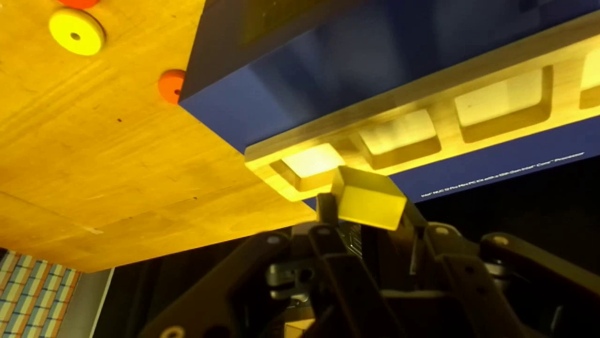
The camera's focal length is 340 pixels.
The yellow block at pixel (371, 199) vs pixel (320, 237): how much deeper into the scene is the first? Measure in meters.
0.031 m

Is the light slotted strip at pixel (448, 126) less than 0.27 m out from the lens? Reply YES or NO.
YES

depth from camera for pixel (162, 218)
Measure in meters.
0.567 m

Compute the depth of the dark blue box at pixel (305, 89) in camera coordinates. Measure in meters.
0.170 m

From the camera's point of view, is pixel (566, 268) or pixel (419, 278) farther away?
pixel (419, 278)

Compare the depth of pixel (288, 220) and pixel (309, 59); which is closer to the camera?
pixel (309, 59)

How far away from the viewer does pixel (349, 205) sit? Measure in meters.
0.155 m

